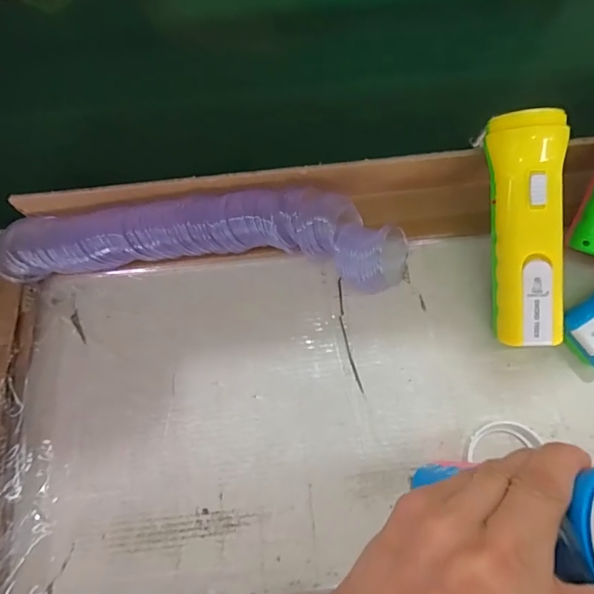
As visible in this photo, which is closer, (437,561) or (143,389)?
(437,561)

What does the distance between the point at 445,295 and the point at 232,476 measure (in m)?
0.203

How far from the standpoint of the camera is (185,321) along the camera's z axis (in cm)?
35.4

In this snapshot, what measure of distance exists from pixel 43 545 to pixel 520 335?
13.62 inches

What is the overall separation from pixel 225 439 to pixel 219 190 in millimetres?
180

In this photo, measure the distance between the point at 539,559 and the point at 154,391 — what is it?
10.09 inches

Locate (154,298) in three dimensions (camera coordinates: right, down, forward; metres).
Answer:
(-0.112, 0.000, 0.357)

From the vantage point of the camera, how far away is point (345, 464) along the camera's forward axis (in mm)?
320

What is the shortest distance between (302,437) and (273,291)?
0.365 feet

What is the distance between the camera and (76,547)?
0.311m

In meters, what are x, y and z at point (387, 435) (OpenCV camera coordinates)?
(0.063, 0.096, 0.322)

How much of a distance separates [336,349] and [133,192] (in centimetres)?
19.3

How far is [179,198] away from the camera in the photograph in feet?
1.098

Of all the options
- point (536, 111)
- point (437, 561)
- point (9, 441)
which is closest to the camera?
point (437, 561)

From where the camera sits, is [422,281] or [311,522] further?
[422,281]

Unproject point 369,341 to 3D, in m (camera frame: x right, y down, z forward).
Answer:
(0.055, 0.032, 0.339)

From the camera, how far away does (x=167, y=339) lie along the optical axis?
34.9 cm

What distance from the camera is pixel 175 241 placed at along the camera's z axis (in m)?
0.335

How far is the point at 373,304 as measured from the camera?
0.346 metres

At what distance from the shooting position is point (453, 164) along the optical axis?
1.125ft

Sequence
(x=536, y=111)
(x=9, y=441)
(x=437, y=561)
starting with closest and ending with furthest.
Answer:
(x=437, y=561), (x=536, y=111), (x=9, y=441)

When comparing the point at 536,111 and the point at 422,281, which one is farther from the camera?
the point at 422,281

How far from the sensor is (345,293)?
13.74 inches
